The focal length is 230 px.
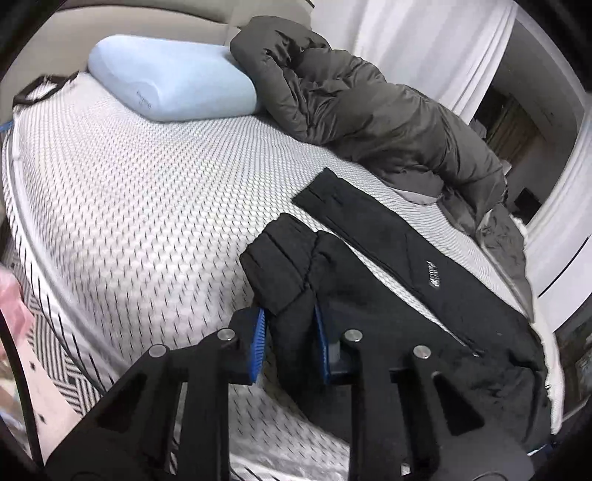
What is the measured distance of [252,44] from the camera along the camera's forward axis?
0.477 metres

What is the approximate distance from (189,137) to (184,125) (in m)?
0.062

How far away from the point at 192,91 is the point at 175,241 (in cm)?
35.8

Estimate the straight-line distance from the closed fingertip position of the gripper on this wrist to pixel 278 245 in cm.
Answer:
3.4

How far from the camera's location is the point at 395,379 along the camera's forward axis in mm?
62

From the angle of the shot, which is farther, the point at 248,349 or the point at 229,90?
the point at 229,90

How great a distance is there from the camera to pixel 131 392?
0.150ft

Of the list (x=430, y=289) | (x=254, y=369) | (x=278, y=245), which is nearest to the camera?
(x=254, y=369)

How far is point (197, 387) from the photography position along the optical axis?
0.172 ft

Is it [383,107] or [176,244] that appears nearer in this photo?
[176,244]

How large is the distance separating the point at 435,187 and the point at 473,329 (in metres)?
0.524

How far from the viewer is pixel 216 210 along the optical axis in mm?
224

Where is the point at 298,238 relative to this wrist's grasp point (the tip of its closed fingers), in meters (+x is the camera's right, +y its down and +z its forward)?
(0.006, -0.033, 0.025)

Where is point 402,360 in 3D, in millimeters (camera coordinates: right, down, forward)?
(40, 44, 65)

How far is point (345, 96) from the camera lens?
525mm

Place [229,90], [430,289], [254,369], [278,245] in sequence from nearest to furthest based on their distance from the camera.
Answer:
1. [254,369]
2. [278,245]
3. [430,289]
4. [229,90]

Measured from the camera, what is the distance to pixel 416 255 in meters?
0.314

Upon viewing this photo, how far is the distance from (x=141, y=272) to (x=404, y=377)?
0.168 meters

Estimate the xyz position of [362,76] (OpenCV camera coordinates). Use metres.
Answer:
(0.217, -0.480, 0.537)

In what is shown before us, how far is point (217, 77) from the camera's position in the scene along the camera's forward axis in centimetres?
40.3

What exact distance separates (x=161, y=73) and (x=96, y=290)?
0.407m

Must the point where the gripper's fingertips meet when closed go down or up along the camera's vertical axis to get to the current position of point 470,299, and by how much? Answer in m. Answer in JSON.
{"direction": "down", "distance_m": 0.070}

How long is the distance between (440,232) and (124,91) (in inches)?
31.04

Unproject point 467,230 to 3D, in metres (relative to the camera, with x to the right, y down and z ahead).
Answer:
(0.596, -0.020, 0.600)

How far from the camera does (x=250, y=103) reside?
528 mm

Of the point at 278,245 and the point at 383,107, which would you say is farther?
the point at 383,107

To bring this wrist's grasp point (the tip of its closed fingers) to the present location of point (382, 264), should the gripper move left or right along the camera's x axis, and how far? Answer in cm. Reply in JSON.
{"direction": "right", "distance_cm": 11.7}
